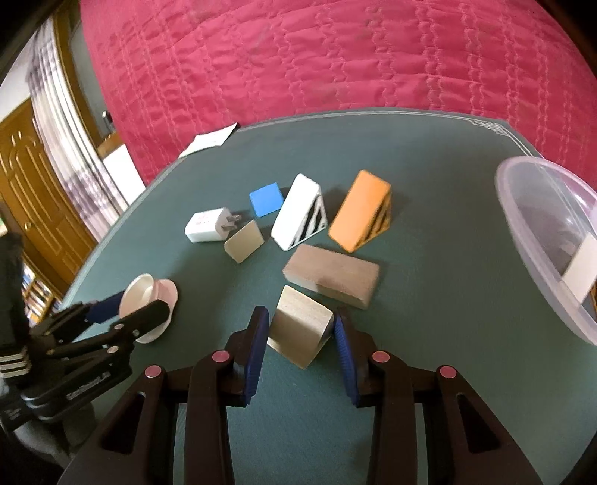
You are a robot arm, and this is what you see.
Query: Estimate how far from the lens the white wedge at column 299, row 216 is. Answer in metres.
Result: 0.173 metres
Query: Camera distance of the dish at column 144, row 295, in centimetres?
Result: 16.5 centimetres
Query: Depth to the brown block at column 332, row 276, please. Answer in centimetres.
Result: 14.1 centimetres
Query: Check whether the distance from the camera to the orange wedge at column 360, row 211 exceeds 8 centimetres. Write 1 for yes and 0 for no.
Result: 1
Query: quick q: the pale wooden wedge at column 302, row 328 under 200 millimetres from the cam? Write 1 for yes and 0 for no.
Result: 1
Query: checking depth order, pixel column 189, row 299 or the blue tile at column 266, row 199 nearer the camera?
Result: pixel column 189, row 299
